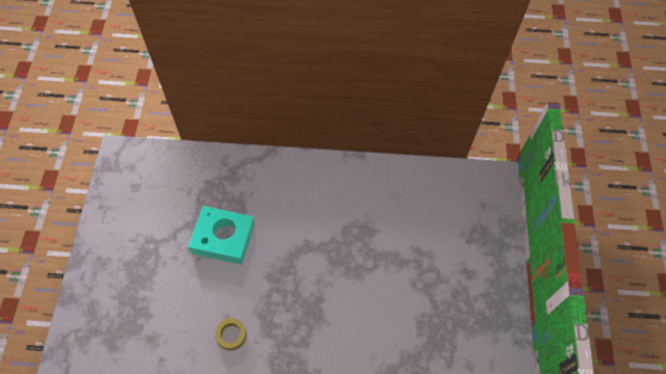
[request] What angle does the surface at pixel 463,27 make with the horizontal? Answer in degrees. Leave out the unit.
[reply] 90
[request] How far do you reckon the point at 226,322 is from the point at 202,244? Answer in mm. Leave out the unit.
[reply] 140
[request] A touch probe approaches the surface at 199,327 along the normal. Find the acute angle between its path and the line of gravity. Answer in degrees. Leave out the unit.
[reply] 0
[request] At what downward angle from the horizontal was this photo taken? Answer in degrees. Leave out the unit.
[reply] 62
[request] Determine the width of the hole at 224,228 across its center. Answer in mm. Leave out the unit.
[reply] 40
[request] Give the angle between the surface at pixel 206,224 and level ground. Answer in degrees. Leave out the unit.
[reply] 1
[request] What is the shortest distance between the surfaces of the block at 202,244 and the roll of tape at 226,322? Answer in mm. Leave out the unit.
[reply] 99
